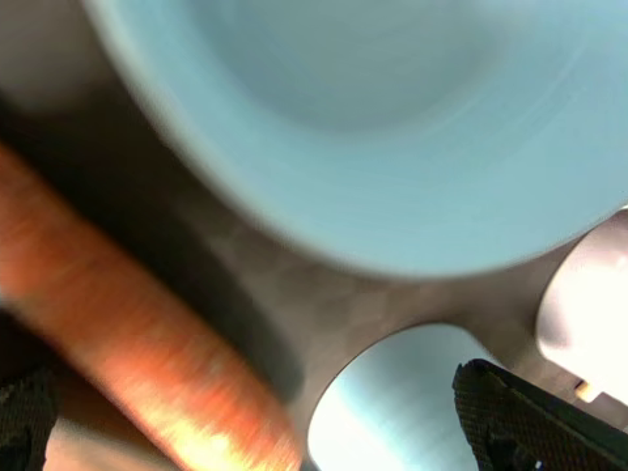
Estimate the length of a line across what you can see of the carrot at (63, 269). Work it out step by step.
True size ~ 2.3 cm
Edge pixels: (19, 319), (97, 232)
Size in the image = sqrt((97 - 19)**2 + (319 - 232)**2) = 117 px
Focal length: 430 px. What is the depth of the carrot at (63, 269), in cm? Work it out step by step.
Depth = focal length * true size / size in the image = 430 * 2.3 / 117 = 8.5 cm
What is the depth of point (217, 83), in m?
0.092
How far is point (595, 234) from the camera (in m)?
0.148
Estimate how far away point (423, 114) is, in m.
0.111
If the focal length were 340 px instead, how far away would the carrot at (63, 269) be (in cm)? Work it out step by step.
Depth = focal length * true size / size in the image = 340 * 2.3 / 117 = 6.7 cm
